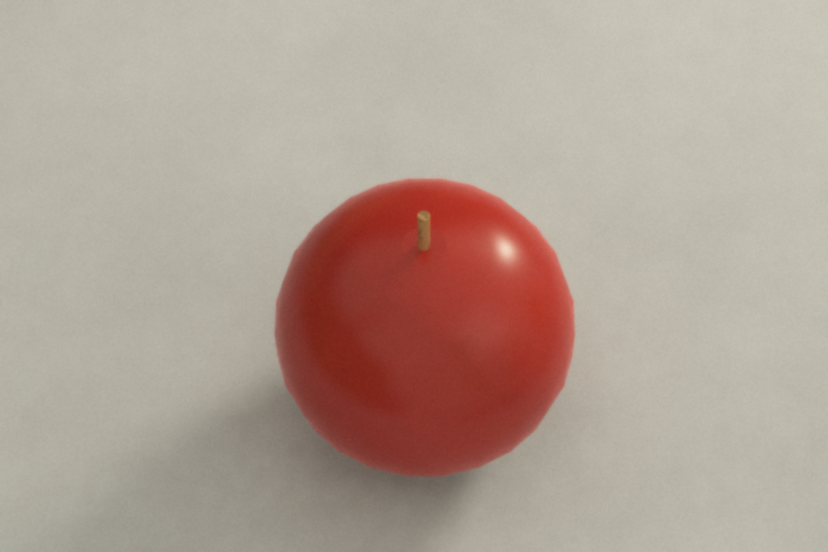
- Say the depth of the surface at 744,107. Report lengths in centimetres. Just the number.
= 50.7
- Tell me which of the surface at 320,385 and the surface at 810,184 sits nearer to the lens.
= surface at 320,385
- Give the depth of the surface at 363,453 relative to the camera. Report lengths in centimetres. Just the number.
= 41.9
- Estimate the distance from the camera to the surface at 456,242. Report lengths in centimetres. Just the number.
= 41.0
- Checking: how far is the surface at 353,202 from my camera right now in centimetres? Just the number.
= 42.6
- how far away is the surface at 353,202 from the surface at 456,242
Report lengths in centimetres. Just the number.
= 2.8
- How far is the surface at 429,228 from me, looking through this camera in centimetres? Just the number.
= 40.3
